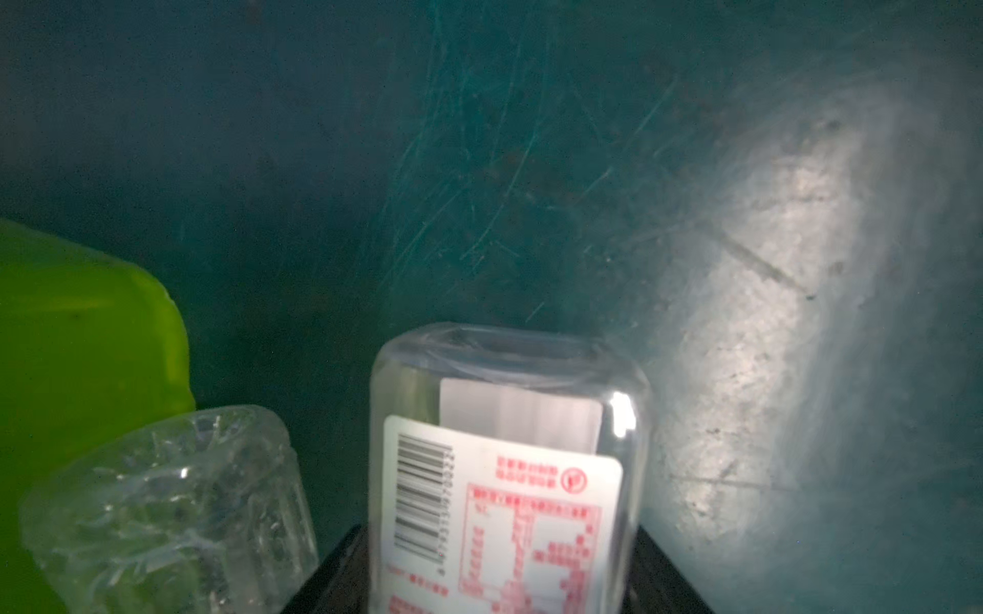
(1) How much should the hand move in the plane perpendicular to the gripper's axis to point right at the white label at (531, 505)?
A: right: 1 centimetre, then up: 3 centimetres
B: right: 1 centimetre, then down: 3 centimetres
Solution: A
